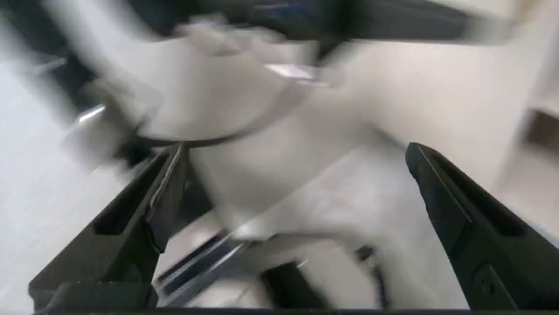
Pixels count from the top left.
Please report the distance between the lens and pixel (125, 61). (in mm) Roughly 560 millimeters.
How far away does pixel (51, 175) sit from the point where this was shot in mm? I'd estimate 568 millimeters.
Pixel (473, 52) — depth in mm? Approximately 479 millimeters.
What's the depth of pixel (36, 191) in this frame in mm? About 566 millimeters from the camera.
